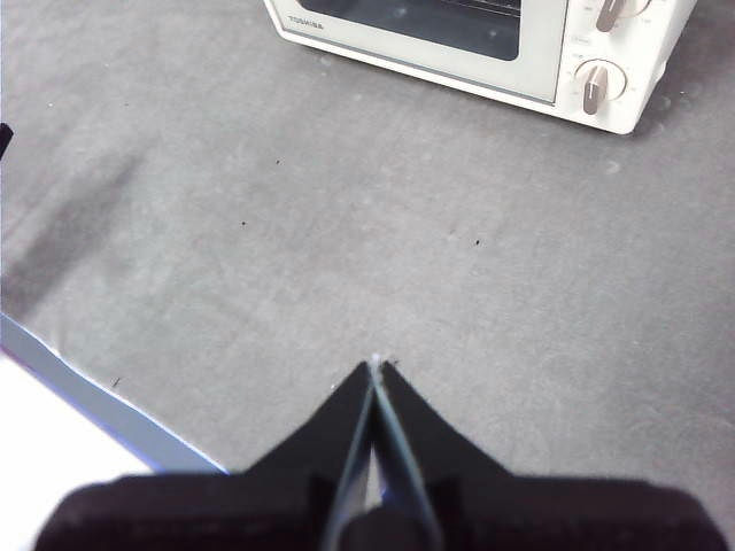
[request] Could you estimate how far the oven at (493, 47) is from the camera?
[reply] 41.9 centimetres.
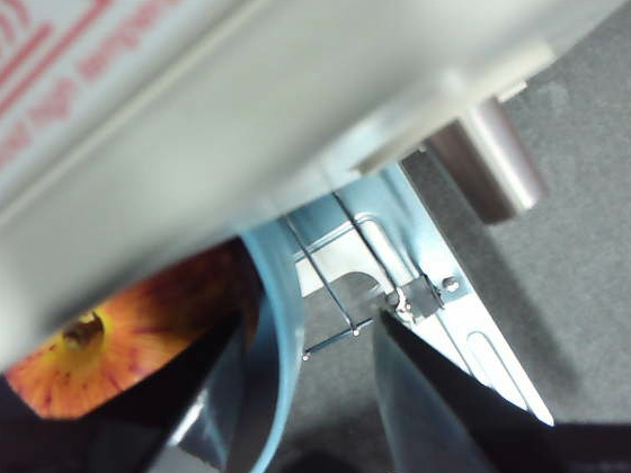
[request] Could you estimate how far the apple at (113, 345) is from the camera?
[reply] 12.7 centimetres.
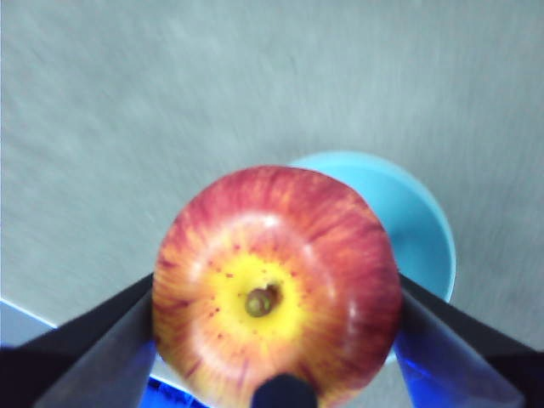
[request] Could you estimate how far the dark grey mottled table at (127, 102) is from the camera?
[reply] 31.4 centimetres.
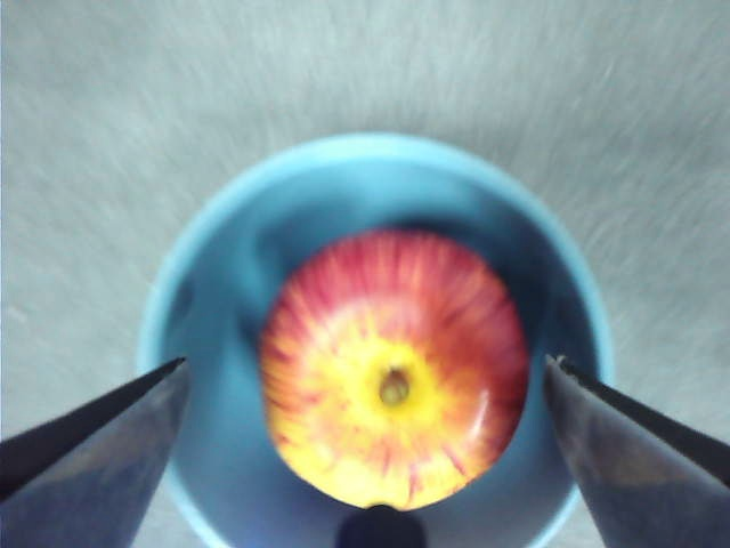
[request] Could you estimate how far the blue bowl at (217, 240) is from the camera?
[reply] 14.2 centimetres.
